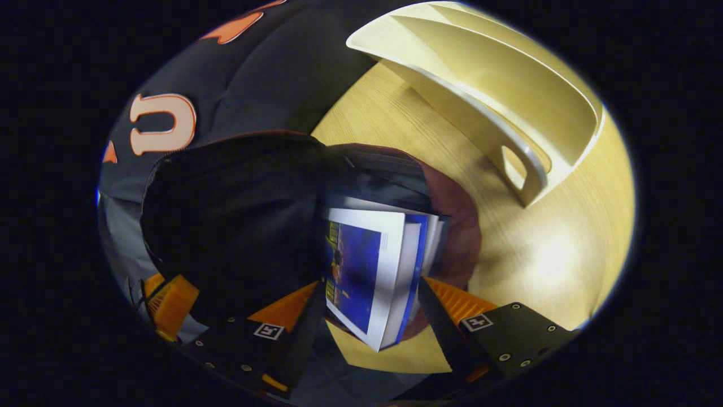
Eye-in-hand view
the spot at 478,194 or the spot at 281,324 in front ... the spot at 281,324
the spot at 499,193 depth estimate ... 18.5 cm
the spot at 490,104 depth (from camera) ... 15.8 cm
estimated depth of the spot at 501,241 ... 17.9 cm
